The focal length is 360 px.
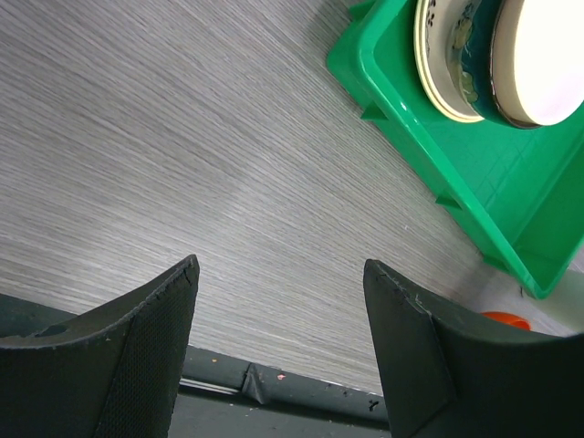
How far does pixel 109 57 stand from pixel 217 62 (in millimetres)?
62

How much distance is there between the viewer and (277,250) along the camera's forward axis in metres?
0.288

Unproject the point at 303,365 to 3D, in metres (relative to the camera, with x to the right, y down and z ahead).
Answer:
(0.010, 0.138, 0.340)

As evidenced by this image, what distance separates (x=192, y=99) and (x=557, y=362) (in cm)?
22.5

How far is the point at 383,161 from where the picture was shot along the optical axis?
31.2cm

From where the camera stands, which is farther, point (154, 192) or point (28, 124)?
point (154, 192)

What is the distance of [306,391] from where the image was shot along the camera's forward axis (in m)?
0.375

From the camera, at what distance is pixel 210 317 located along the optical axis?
278 mm

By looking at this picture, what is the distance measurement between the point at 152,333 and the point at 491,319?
8.6 cm

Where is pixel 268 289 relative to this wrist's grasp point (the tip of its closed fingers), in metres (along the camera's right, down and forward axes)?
(-0.016, 0.038, 0.146)

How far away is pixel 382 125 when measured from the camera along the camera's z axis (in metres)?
0.281

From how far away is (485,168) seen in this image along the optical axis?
0.376 m

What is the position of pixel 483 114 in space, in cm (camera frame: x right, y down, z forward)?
(14.1, -7.9, 26.2)

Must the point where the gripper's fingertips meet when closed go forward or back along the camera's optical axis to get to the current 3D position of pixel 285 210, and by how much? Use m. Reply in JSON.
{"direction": "forward", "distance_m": 0.131}

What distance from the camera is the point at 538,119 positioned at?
245 mm

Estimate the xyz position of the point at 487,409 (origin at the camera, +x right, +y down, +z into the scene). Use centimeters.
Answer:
(3.5, 3.4, 6.4)

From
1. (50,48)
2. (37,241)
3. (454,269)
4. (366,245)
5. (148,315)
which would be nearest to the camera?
(148,315)

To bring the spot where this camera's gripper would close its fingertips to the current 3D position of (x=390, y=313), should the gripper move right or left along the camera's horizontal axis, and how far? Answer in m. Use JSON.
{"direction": "right", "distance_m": 0.034}

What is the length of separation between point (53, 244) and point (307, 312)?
7.98 inches

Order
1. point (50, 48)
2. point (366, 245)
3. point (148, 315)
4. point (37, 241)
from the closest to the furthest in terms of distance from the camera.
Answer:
1. point (148, 315)
2. point (50, 48)
3. point (37, 241)
4. point (366, 245)

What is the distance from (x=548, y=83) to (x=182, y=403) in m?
0.361

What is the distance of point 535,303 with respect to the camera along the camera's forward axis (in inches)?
19.56

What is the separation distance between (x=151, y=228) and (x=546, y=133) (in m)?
0.433

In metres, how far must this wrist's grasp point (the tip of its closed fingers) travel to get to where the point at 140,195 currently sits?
0.128

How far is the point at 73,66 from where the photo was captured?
0.633 ft

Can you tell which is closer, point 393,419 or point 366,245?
point 393,419

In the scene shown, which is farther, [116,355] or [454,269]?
[454,269]
